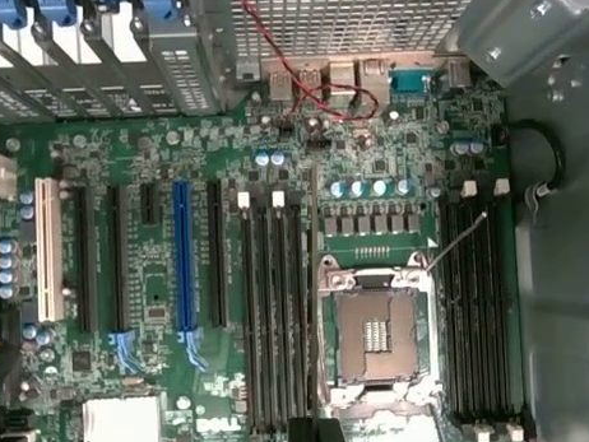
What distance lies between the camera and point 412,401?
30.6cm

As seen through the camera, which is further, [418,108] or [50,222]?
[418,108]

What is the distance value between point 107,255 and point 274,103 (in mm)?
141

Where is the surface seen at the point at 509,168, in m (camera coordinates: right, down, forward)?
(0.137, -0.033, 0.327)

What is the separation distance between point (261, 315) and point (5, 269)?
0.160m

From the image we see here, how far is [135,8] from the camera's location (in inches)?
8.10

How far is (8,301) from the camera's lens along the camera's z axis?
30.1 centimetres

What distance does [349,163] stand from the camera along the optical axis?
32.2 centimetres

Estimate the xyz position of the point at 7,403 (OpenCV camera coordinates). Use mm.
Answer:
(-177, 112, 294)

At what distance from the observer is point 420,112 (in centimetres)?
32.6

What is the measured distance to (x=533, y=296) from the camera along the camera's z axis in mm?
309

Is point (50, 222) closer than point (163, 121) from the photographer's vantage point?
Yes

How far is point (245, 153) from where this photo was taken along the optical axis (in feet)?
1.046

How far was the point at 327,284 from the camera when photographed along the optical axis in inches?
12.21

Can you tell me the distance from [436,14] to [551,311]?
6.86 inches

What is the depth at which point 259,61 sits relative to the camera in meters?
0.291

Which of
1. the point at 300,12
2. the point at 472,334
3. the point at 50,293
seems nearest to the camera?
the point at 300,12

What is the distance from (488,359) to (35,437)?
0.936 feet

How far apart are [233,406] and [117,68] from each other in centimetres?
20.5

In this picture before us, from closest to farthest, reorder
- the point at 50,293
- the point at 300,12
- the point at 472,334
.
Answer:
1. the point at 300,12
2. the point at 50,293
3. the point at 472,334

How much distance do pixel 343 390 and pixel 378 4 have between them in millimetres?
216

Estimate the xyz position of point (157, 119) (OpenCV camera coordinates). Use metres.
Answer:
(-0.087, -0.065, 0.318)
